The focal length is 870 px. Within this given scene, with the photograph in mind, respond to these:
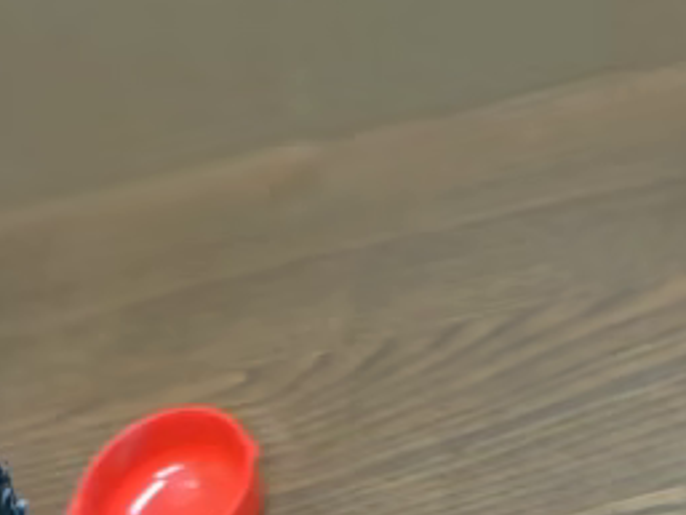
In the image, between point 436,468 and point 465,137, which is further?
point 465,137

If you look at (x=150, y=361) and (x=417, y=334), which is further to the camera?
(x=150, y=361)

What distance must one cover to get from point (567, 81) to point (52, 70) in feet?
1.155

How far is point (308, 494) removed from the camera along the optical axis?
1.106 ft

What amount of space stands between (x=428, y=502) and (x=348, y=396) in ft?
0.238

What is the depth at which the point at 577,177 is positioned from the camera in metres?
0.484

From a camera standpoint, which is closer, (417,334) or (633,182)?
(417,334)

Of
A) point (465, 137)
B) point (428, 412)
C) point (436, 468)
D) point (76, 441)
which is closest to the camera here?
point (436, 468)

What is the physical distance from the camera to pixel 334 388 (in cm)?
38.5

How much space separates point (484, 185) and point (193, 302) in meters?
0.176

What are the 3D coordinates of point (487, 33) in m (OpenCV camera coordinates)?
(0.100, -0.155, 0.584)

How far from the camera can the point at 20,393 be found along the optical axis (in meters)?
0.439

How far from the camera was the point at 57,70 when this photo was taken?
59.7cm

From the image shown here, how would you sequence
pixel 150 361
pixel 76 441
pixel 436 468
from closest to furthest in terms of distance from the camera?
pixel 436 468 → pixel 76 441 → pixel 150 361

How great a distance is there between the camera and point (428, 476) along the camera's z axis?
12.95 inches

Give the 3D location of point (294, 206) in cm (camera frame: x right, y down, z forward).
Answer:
(-2.8, -3.1, 53.4)

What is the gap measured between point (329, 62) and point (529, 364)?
0.996 ft

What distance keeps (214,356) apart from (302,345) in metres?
0.044

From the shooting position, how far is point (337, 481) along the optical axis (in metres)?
0.338

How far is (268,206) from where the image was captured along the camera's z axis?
0.542m

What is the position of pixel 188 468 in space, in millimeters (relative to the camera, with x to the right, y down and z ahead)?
(-57, 79, 340)

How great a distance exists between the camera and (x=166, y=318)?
1.522ft

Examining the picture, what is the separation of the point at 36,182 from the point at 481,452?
42.6 centimetres
